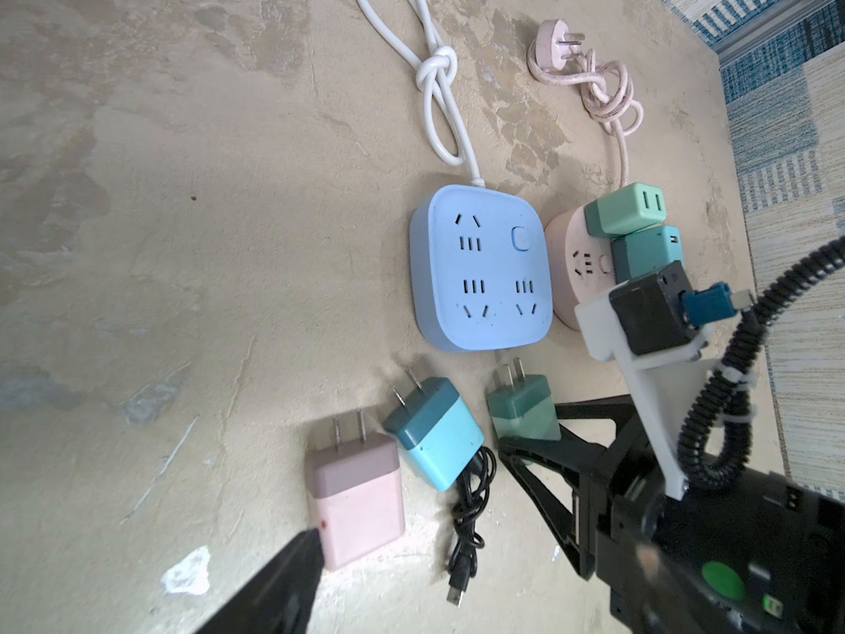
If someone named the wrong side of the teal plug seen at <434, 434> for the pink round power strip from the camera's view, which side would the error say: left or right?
Left.
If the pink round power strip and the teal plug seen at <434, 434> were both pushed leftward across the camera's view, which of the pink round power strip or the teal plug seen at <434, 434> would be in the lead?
The teal plug.
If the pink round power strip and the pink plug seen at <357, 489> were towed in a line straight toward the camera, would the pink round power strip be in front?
No.
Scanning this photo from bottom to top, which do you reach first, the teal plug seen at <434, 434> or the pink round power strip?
The teal plug.
